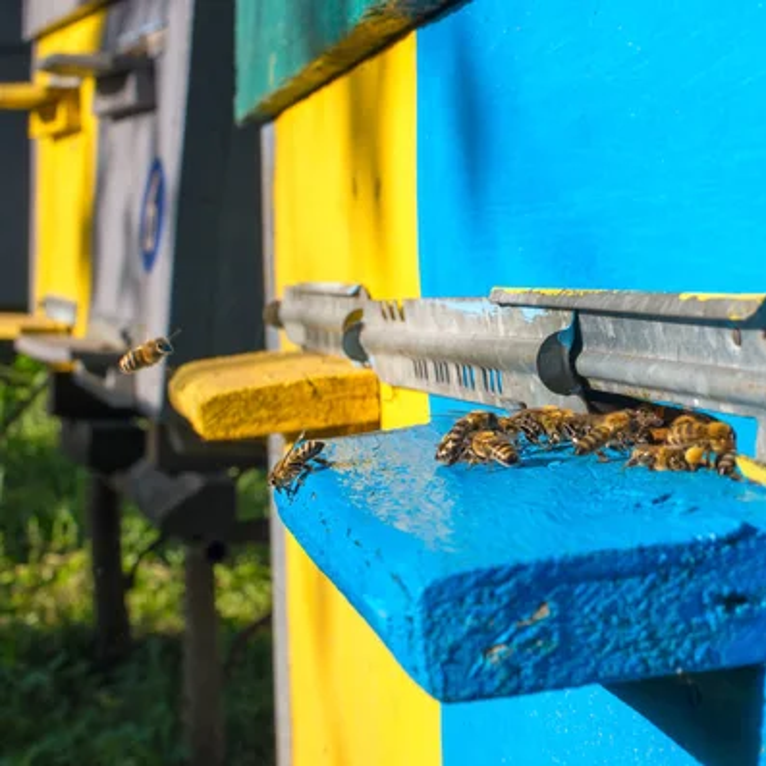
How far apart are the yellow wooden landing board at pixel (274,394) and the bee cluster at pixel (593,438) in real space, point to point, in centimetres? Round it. 21cm
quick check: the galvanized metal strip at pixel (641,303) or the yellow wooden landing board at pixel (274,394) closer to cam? the galvanized metal strip
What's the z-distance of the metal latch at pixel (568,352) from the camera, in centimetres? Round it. 47cm
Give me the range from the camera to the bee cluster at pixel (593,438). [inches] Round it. 18in
